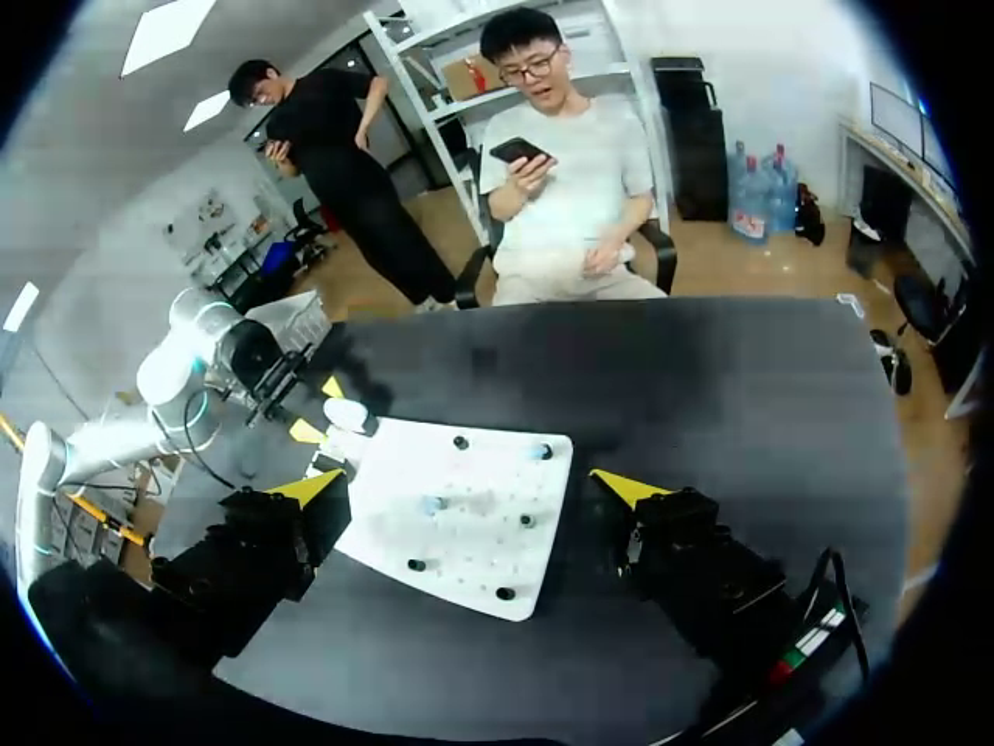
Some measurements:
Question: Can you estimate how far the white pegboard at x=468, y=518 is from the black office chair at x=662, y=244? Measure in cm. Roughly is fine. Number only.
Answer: 76

